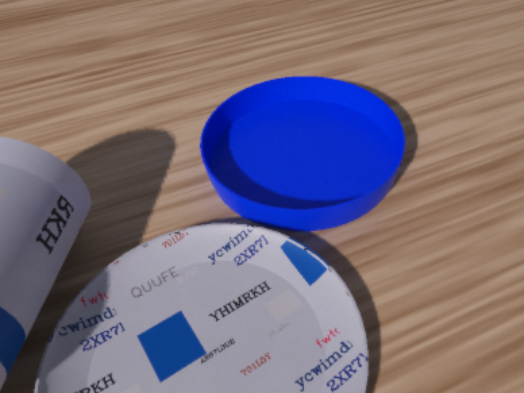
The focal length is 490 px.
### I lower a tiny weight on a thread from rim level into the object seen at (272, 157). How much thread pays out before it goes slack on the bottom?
approximately 1.7 cm

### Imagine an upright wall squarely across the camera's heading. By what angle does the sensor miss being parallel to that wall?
approximately 47 deg

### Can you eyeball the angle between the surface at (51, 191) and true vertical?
approximately 29 deg

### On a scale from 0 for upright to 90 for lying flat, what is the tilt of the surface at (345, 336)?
approximately 65 deg

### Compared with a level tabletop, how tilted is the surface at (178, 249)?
approximately 25 deg

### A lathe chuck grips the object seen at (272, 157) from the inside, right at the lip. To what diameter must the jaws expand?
approximately 11.4 cm

